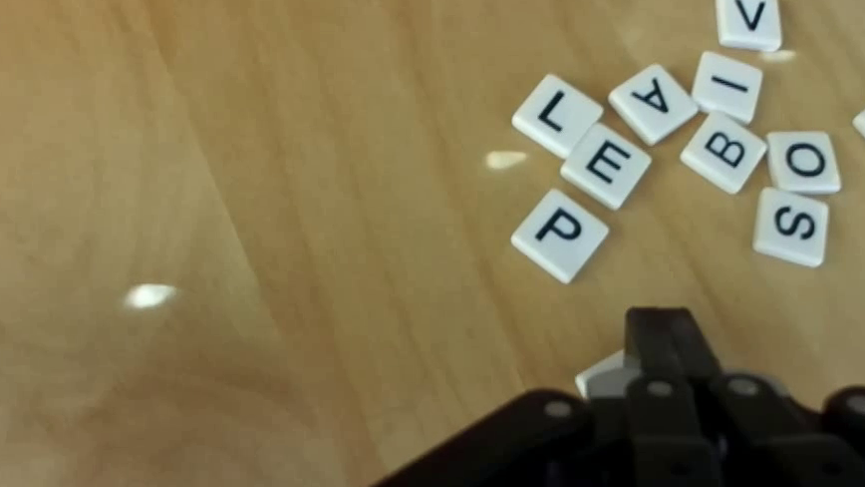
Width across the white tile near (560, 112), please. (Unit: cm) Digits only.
1.8

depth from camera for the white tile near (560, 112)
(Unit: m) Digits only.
0.198

